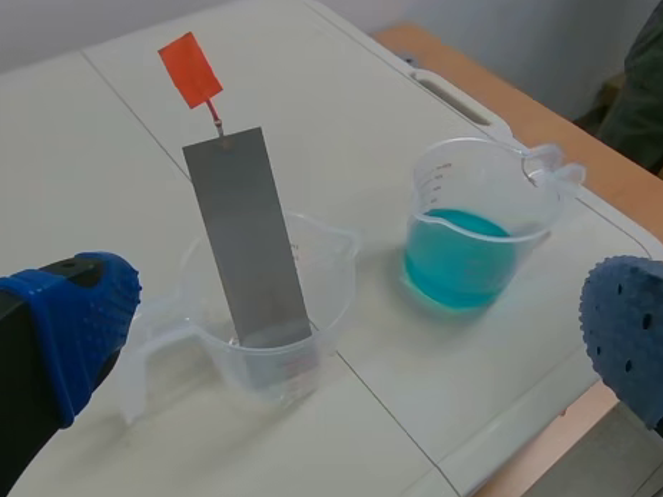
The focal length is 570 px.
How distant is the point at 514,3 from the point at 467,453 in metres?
1.086

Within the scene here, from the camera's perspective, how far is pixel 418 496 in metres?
0.313

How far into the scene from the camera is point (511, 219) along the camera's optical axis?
0.422 metres

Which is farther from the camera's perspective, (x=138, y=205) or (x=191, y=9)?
(x=191, y=9)

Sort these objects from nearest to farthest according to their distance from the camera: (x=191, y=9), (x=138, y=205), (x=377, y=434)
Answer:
(x=377, y=434) < (x=138, y=205) < (x=191, y=9)

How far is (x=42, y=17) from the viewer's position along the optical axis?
64.1 centimetres

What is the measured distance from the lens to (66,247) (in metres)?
0.409

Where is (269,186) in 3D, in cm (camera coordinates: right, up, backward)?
(-3.5, 3.5, -32.0)

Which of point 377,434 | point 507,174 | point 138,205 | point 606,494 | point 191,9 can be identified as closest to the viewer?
point 377,434

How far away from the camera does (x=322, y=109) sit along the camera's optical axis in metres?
0.542

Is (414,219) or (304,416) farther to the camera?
(414,219)

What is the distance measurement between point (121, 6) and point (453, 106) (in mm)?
431

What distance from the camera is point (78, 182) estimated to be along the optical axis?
454 mm

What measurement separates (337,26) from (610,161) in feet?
1.753

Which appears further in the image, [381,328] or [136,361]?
[381,328]

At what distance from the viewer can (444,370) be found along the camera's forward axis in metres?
0.368

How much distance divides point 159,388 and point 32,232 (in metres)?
0.171

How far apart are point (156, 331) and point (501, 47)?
1.120 meters

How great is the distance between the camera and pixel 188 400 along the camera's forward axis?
1.112ft

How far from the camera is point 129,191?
0.452m

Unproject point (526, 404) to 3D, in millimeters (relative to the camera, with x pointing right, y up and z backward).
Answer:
(122, -98, -356)

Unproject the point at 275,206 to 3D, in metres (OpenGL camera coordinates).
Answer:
(-0.032, 0.024, -0.324)

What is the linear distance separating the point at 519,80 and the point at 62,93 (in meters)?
1.133
